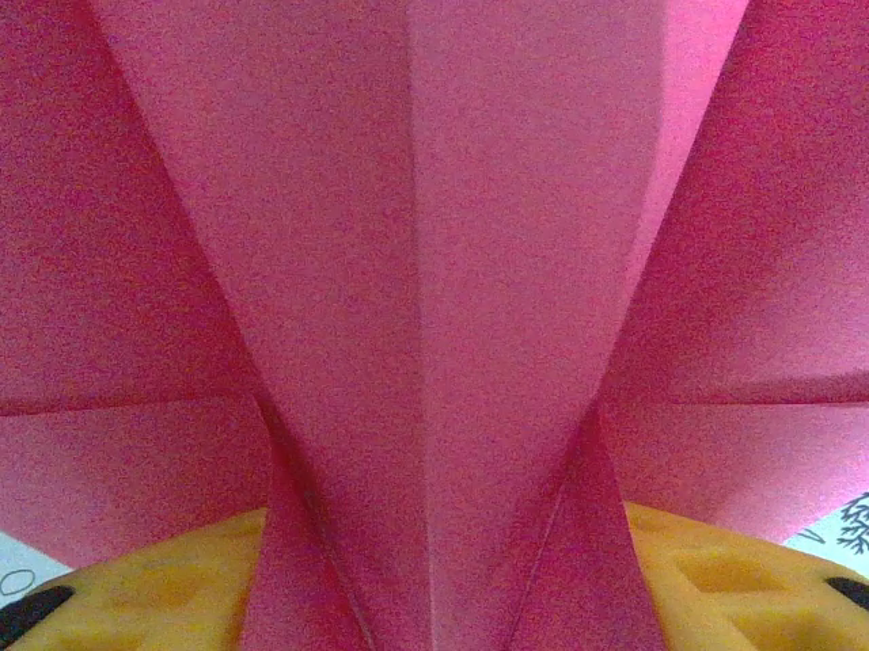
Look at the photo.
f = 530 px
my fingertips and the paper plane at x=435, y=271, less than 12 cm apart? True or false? True.
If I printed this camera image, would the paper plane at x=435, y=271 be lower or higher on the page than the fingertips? Higher.
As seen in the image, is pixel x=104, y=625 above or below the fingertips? Below.
